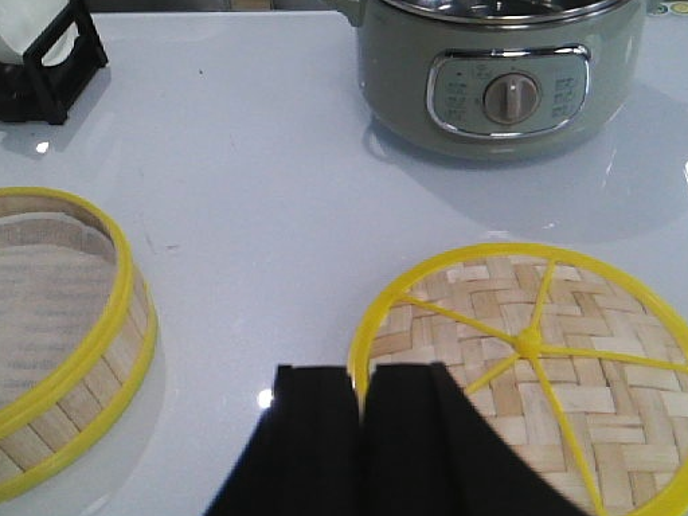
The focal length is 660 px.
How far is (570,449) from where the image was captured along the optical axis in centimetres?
36.2

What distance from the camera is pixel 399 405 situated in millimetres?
103

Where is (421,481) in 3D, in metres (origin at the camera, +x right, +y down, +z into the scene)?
(0.010, 0.029, 0.086)

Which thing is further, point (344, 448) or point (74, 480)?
point (74, 480)

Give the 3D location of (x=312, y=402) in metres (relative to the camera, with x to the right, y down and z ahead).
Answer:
(-0.005, 0.022, 0.103)

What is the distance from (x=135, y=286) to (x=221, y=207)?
0.140 m

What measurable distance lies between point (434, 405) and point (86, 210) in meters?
0.427

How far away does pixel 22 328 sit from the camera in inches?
17.73

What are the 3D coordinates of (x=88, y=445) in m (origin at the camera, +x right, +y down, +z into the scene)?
(-0.157, 0.115, 0.416)

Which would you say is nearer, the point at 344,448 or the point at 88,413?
the point at 344,448

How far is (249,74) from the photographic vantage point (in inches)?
27.71

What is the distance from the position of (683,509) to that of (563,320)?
11.9cm

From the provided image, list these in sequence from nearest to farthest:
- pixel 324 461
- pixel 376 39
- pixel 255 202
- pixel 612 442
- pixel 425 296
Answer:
pixel 324 461 → pixel 612 442 → pixel 425 296 → pixel 376 39 → pixel 255 202

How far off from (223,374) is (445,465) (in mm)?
376

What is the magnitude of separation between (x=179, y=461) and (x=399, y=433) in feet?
1.135

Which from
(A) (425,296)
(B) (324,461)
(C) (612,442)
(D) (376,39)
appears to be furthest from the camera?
(D) (376,39)

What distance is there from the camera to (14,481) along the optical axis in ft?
1.284

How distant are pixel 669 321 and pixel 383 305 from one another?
0.603ft

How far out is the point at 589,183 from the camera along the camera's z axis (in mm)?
549

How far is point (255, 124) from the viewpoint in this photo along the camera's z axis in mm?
643

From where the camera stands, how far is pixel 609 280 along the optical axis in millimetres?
451

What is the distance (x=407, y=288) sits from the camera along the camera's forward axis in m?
0.459

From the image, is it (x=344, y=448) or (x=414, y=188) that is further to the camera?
(x=414, y=188)
